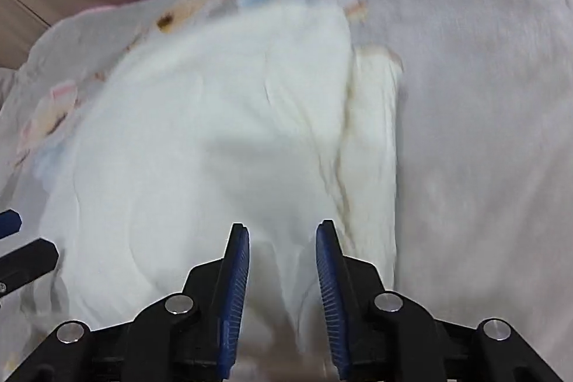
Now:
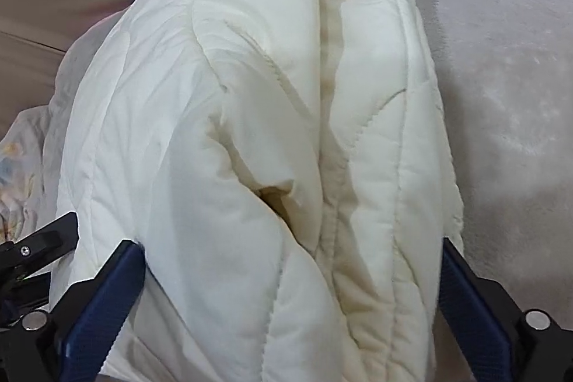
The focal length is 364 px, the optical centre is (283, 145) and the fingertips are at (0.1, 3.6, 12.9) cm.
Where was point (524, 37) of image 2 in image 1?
[465, 151]
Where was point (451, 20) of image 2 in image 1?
[415, 125]
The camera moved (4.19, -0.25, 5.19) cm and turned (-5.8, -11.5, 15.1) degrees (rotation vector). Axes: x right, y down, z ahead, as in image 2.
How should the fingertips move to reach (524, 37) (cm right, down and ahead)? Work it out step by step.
Same point in image 1: (465, 151)
Lens distortion: too large to triangulate
Depth by eye ≈ 14.0 cm
Right of the camera ≈ 11.5 cm
Down from the camera ≈ -5.2 cm
From the fingertips = (right, down, depth) − fingertips = (11.5, -5.2, 14.0) − (0.1, 3.6, 12.9) = (11.4, -8.8, 1.1) cm
Between the fingers? no
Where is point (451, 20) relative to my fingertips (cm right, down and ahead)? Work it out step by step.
Same point in image 1: (415, 125)
Lens distortion: too large to triangulate
Depth by eye ≈ 17.7 cm
Right of the camera ≈ 9.3 cm
Down from the camera ≈ -6.9 cm
From the fingertips = (right, down, depth) − fingertips = (9.3, -6.9, 17.7) − (0.1, 3.6, 12.9) = (9.2, -10.5, 4.8) cm
Between the fingers? no
